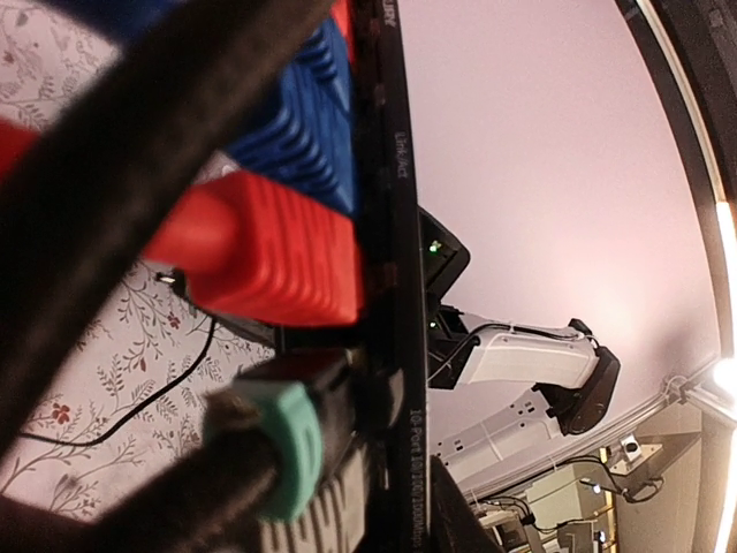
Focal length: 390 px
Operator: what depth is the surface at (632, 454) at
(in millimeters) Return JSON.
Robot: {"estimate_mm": 671}
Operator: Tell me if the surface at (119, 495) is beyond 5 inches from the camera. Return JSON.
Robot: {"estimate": true}
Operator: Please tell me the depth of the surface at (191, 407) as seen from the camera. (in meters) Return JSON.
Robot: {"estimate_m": 0.320}
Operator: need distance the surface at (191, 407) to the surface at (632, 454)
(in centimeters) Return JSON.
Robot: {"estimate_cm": 88.3}
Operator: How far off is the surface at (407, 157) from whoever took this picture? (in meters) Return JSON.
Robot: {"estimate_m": 0.076}
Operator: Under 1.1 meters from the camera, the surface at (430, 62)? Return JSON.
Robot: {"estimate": true}
